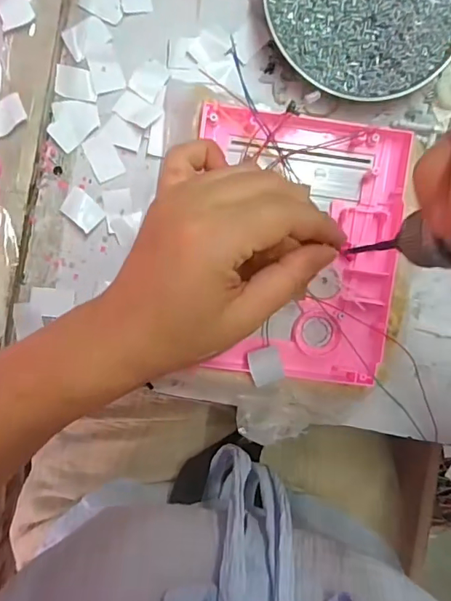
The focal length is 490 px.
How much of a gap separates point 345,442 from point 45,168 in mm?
340

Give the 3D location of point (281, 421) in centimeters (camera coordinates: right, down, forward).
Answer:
(3.8, 8.2, 33.0)

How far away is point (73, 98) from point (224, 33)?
0.111 metres

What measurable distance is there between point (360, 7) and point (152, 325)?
0.263 metres

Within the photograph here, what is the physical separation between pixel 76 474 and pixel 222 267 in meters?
0.298

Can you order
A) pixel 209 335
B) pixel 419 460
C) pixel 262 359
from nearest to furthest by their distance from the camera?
1. pixel 209 335
2. pixel 262 359
3. pixel 419 460

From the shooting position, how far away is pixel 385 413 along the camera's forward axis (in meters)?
0.353

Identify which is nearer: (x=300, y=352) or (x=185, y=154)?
(x=185, y=154)

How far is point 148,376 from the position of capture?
0.243 m

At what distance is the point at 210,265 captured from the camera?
204 millimetres

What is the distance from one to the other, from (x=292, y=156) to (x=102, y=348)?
165 millimetres

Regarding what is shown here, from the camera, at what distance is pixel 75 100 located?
33.0 centimetres

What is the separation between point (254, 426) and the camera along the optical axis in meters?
0.328

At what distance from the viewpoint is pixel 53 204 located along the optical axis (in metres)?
0.336

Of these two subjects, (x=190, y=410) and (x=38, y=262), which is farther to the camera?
(x=190, y=410)

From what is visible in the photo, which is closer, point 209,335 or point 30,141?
point 209,335

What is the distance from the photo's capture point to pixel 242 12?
0.330 meters

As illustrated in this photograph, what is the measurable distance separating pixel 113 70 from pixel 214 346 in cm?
21.6

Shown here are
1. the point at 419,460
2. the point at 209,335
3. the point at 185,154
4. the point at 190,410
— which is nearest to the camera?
the point at 209,335

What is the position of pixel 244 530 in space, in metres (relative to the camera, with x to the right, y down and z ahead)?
(0.011, 0.135, 0.285)

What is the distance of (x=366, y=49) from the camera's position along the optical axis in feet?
1.071

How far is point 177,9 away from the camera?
0.326 metres

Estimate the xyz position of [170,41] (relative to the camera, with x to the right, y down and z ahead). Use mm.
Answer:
(-37, -175, 327)
